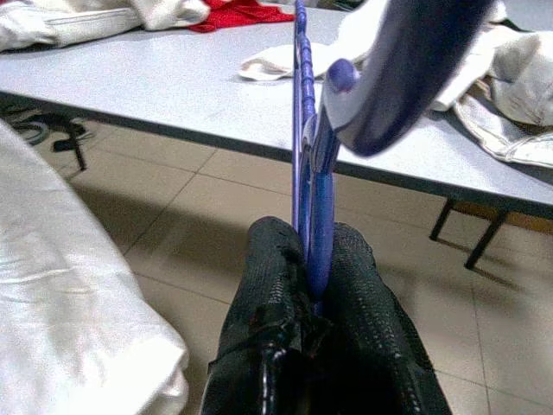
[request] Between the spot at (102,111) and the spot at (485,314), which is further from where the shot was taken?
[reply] the spot at (485,314)
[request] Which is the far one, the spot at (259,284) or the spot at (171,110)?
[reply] the spot at (171,110)
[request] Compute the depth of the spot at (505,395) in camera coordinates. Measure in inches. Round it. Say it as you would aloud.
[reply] thirty-two inches
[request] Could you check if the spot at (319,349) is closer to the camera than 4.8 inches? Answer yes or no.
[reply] yes
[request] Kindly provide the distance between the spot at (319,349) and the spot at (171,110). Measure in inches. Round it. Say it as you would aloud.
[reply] fourteen inches
